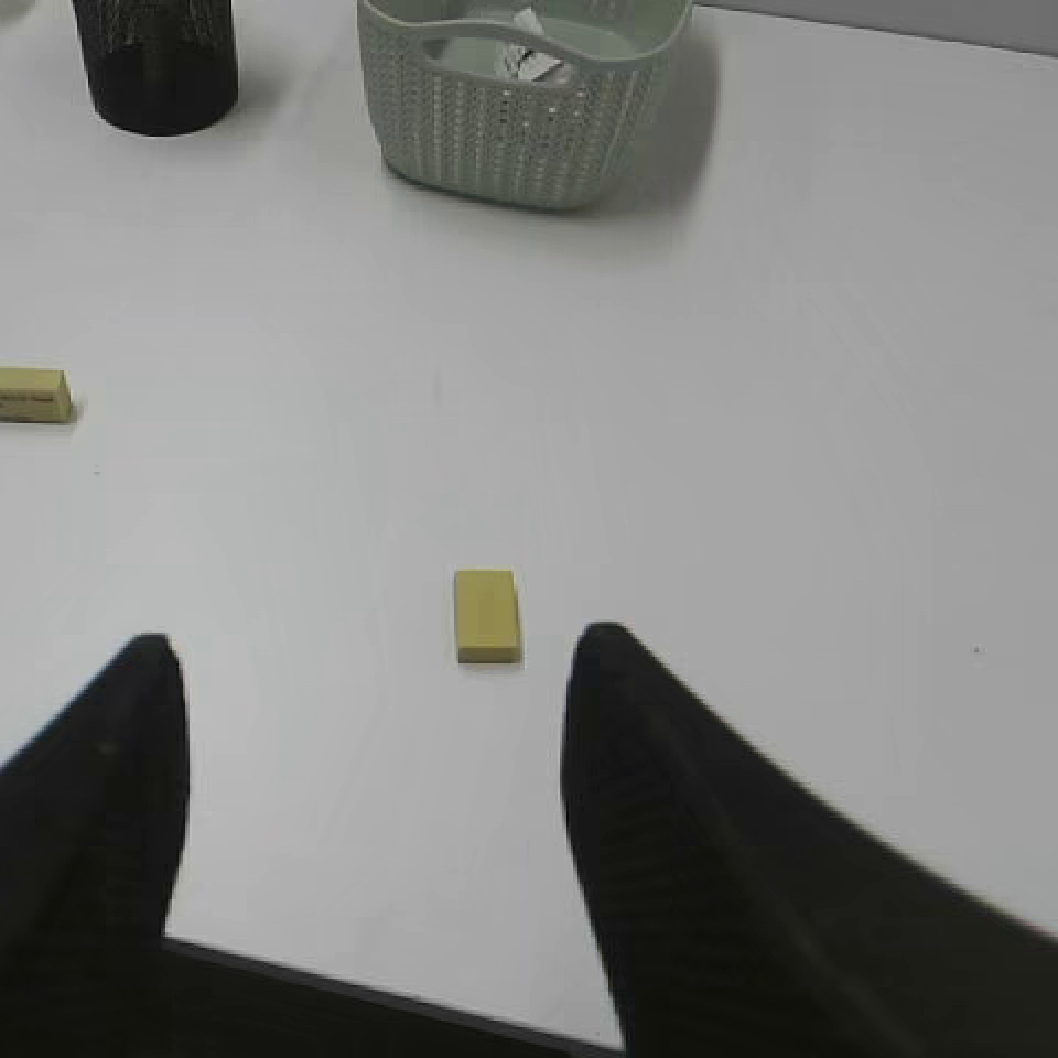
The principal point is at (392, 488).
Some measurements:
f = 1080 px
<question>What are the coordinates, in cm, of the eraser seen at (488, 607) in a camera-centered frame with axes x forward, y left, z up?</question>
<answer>(37.5, -3.3, -4.1)</answer>
